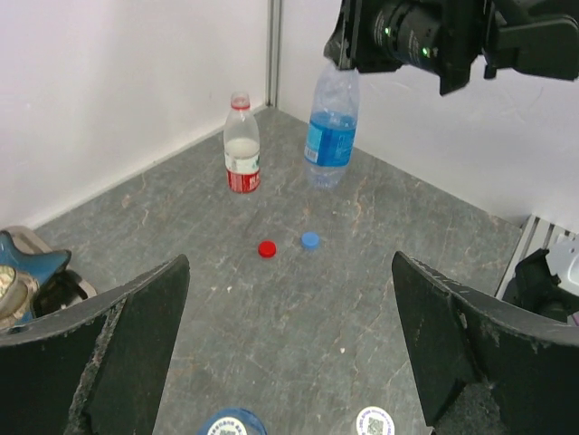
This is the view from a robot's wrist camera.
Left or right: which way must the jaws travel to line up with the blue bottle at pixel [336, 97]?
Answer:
Right!
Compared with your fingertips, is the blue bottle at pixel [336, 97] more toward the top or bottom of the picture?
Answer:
The blue bottle at pixel [336, 97] is closer to the top edge than the fingertips.
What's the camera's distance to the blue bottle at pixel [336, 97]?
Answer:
Looks like 0.470 m.
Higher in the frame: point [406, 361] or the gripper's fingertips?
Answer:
In the frame, the gripper's fingertips appear higher than point [406, 361].
